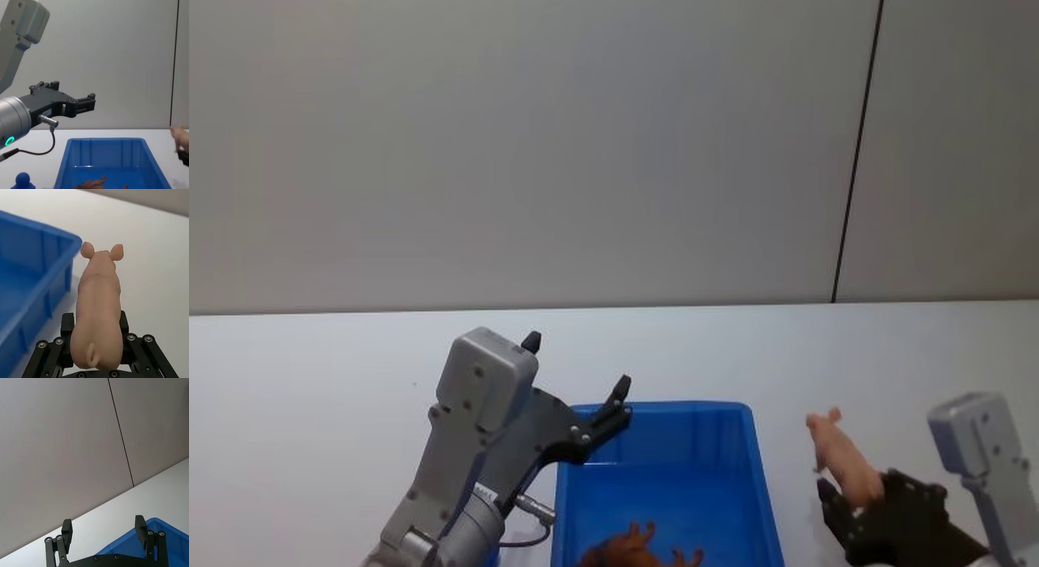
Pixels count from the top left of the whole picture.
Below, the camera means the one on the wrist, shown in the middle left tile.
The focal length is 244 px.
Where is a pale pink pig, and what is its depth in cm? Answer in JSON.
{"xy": [98, 288], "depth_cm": 15.2}
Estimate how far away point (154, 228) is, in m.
0.443
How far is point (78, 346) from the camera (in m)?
0.131
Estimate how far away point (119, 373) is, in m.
0.110
